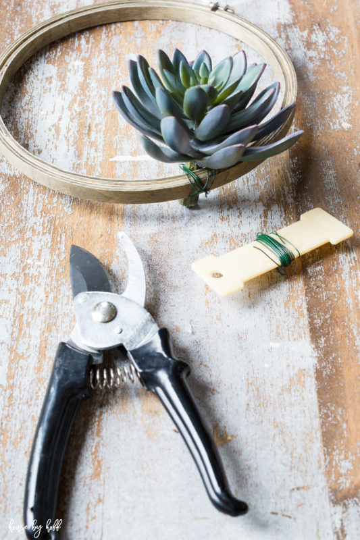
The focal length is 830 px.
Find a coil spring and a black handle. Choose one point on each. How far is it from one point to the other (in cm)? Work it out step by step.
Coil spring: pixel (111, 376), depth: about 45.7 cm
Black handle: pixel (186, 416), depth: about 42.8 cm
Offset across the image: about 4.4 cm
Depth offset = 45.7 - 42.8 = 2.9 cm
Distance = sqrt(offset across the image^2 + depth offset^2) = sqrt(4.4^2 + 2.9^2) = 5.3 cm
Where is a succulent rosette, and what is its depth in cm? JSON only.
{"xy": [202, 109], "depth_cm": 49.5}
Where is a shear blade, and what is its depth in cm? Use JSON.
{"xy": [134, 272], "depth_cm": 49.6}
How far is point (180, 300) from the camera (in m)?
0.508
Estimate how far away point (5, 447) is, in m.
0.453
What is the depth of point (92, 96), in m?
0.624
